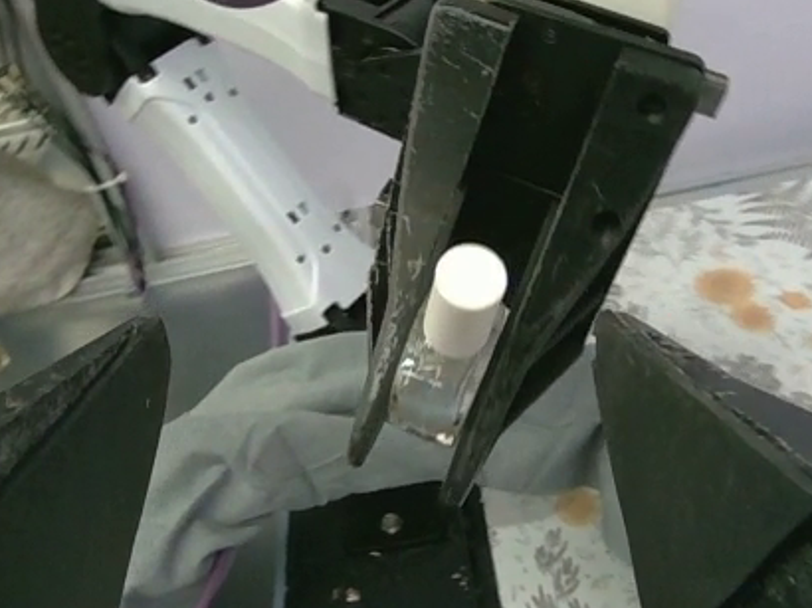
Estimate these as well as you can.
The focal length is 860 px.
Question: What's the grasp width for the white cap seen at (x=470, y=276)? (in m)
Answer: 0.015 m.

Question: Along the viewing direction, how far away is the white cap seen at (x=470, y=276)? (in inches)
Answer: 7.2 in.

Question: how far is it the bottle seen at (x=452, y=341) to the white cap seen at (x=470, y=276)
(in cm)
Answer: 1.9 cm.

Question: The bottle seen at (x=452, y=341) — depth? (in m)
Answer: 0.194 m.

